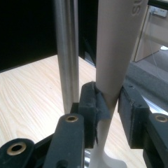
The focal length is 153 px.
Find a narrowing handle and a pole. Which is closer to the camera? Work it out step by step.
Narrowing handle: pixel (116, 52), depth ≈ 7.5 cm
Pole: pixel (67, 52), depth ≈ 12.9 cm
Compare the depths: 7.5 < 12.9
Closer to the camera: narrowing handle
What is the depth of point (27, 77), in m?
0.563
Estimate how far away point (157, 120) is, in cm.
7.0
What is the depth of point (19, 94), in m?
0.496
